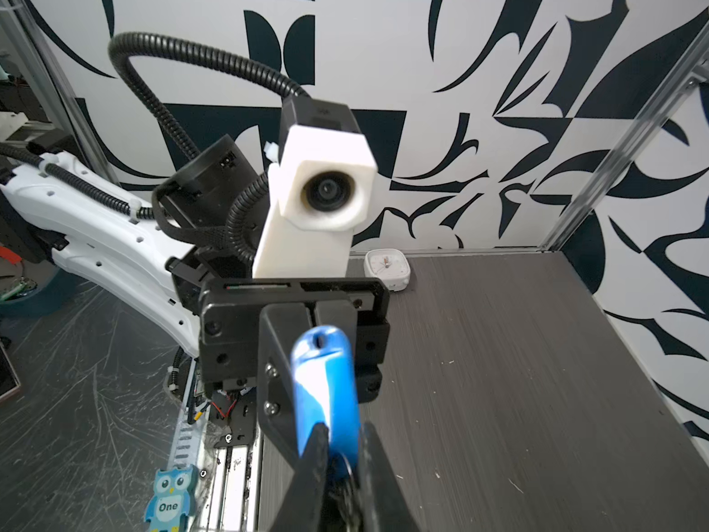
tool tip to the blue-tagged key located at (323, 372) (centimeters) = 1.9
